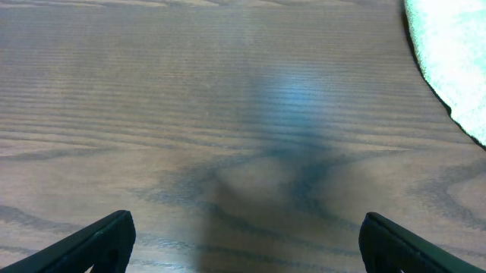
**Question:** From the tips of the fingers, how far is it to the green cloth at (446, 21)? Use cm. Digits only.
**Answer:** 30.5

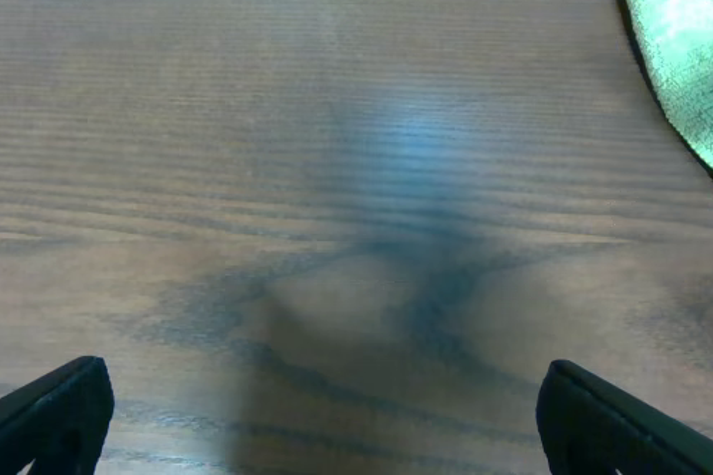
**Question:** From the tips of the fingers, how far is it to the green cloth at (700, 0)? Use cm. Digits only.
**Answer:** 29.8

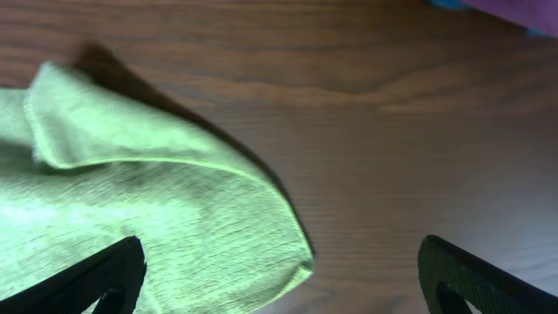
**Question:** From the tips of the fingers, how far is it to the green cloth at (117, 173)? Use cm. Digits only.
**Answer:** 20.7

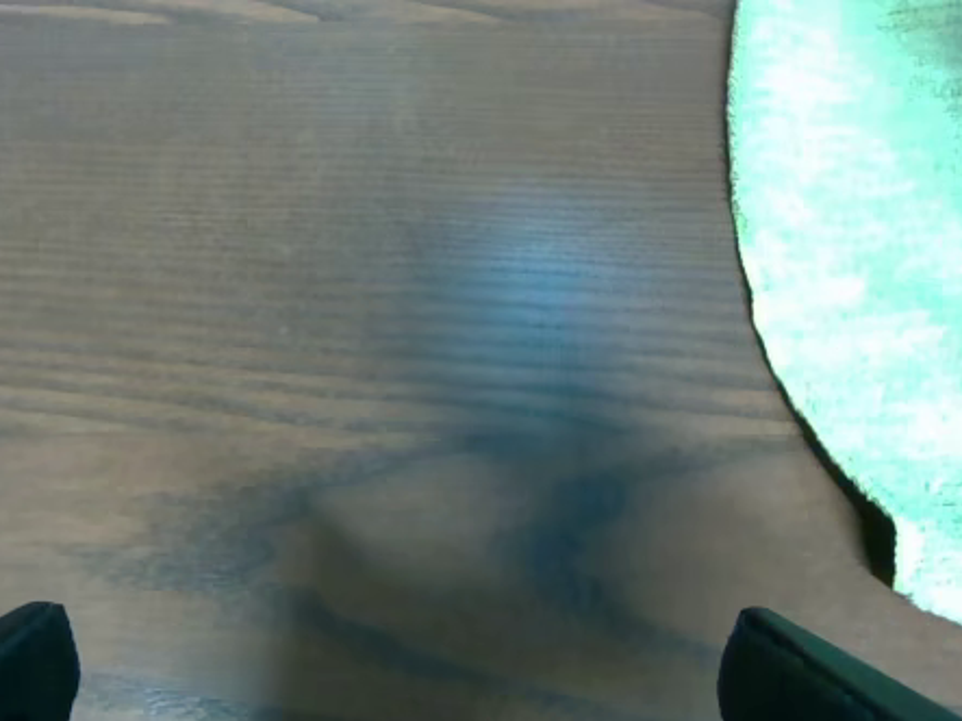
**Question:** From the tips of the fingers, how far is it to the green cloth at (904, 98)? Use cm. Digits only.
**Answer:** 28.8

